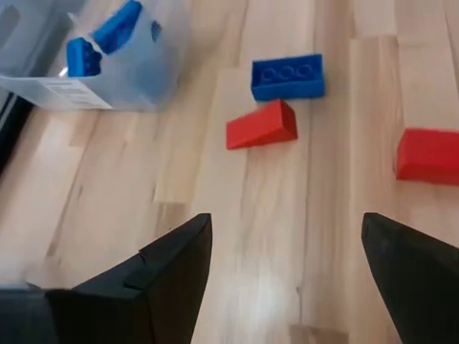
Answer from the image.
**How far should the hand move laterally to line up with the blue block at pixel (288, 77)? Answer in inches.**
Right: 0.6 inches

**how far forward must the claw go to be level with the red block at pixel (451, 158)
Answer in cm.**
10.2 centimeters

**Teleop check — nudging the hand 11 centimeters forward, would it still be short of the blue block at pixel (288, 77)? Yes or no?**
Yes

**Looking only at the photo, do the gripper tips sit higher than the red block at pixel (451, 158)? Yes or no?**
No

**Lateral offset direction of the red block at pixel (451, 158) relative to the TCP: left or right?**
Right

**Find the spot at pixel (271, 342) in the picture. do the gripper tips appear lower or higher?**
Higher

